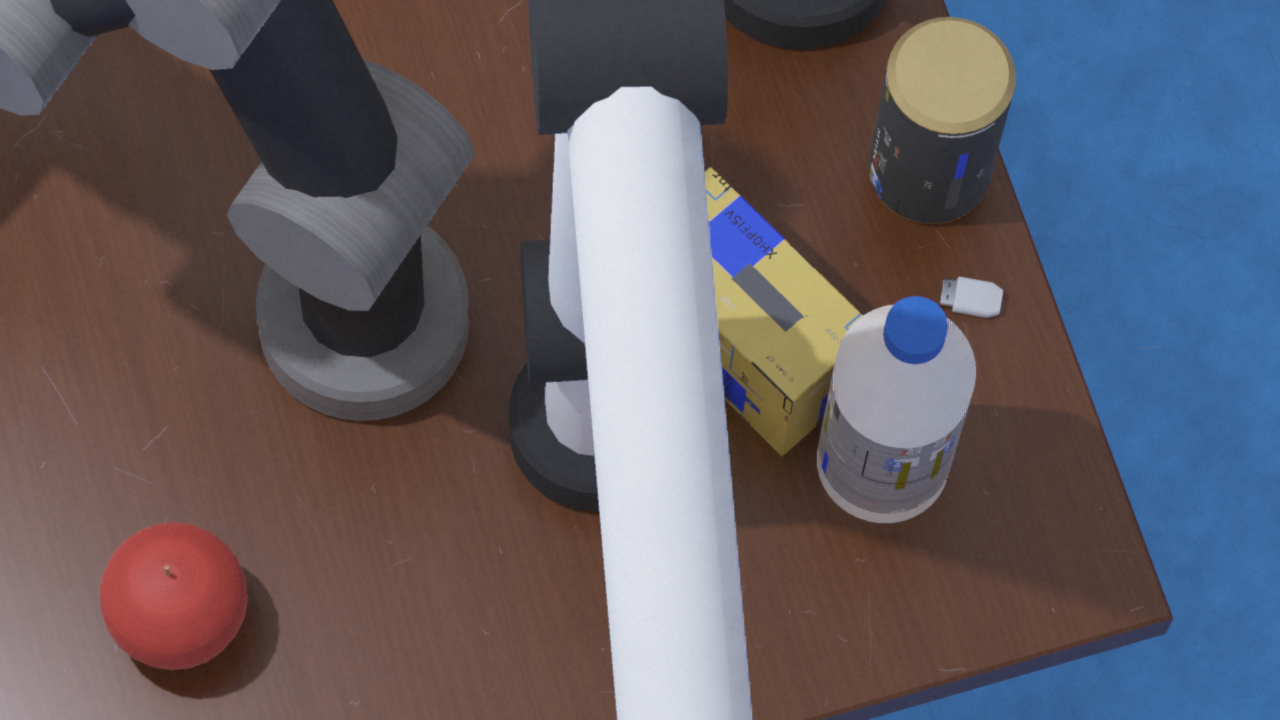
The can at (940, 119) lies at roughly 201cm from the camera.
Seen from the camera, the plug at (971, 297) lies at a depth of 210cm.
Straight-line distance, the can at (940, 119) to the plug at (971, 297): 13cm.
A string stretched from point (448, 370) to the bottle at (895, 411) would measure 26cm.
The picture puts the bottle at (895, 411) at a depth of 193cm.
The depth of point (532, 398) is 204cm.
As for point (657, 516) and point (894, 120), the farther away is point (894, 120).
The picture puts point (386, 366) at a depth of 205cm.
